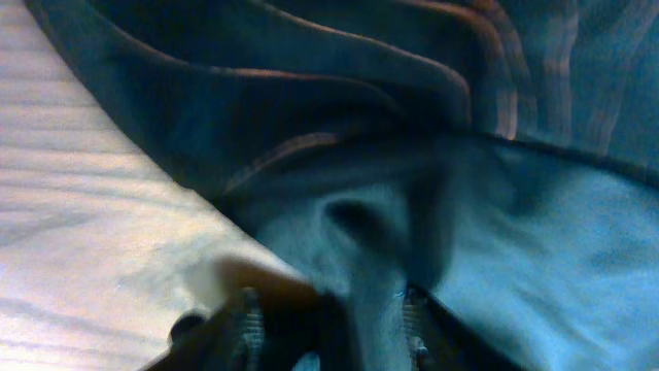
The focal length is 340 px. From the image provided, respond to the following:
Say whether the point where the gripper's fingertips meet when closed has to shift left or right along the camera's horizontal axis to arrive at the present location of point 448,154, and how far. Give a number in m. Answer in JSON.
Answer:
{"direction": "right", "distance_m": 0.034}

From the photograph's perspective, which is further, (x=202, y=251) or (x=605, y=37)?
(x=202, y=251)

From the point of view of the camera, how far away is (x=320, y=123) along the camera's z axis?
3.75 inches

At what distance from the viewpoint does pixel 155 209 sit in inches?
4.30

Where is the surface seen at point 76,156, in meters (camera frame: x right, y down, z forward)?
(-0.078, -0.009, 0.101)

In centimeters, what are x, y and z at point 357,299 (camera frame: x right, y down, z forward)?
(1.0, 4.2, 12.5)

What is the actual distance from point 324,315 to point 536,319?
81mm

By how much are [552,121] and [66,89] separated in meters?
0.132

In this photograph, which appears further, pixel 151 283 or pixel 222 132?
pixel 151 283

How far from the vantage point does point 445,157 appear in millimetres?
96

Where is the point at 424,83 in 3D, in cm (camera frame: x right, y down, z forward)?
(2.4, -2.7, 8.7)

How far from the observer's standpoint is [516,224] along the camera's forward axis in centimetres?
10.6

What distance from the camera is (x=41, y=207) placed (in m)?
0.113

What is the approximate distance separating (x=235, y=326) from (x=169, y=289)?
2.79 inches

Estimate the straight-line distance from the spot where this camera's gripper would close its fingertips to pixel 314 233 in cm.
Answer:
2.5

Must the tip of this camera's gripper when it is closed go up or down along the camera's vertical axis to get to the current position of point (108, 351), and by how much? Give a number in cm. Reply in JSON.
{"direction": "down", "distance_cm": 4.4}

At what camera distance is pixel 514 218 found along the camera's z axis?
0.105 metres

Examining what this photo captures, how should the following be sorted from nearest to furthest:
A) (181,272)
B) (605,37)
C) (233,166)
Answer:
(605,37), (233,166), (181,272)

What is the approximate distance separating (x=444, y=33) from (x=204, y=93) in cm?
6.4

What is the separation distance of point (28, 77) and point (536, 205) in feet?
0.491

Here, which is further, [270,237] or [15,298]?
[15,298]

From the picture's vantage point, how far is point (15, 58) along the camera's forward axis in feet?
0.286

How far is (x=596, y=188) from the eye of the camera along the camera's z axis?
0.319ft

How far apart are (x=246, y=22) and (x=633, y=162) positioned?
110 millimetres

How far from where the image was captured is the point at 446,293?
122 millimetres

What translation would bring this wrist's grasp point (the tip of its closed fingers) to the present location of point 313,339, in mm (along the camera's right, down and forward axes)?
(-6, 26, 34)

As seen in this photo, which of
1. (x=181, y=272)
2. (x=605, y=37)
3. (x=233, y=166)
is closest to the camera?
(x=605, y=37)
